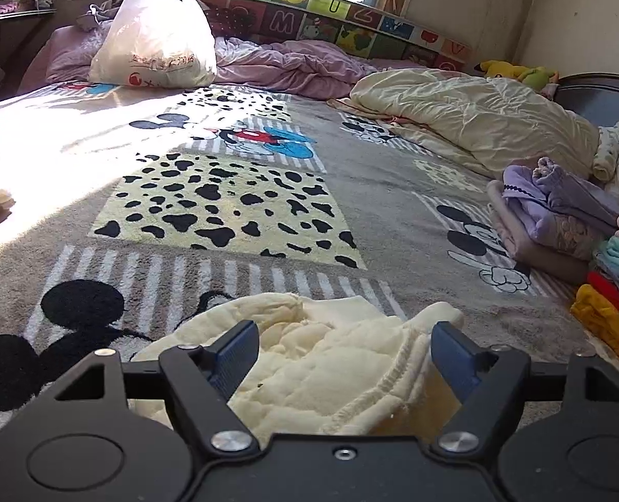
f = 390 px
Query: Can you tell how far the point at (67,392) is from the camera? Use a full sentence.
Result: From the lens, the point at (67,392) is about 7.3cm away.
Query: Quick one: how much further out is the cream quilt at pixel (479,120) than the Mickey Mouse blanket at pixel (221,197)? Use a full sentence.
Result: The depth offset of the cream quilt at pixel (479,120) relative to the Mickey Mouse blanket at pixel (221,197) is 44.8cm.
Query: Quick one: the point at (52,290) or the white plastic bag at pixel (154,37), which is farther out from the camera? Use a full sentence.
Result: Of the pair the white plastic bag at pixel (154,37) and the point at (52,290), the one farther out is the white plastic bag at pixel (154,37).
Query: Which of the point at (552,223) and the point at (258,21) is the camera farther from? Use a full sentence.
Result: Seen from the camera, of the point at (552,223) and the point at (258,21) the further one is the point at (258,21).
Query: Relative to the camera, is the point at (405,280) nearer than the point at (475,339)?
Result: nope
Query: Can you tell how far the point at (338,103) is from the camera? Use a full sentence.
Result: From the viewpoint of this photo, the point at (338,103) is 118.3cm away.
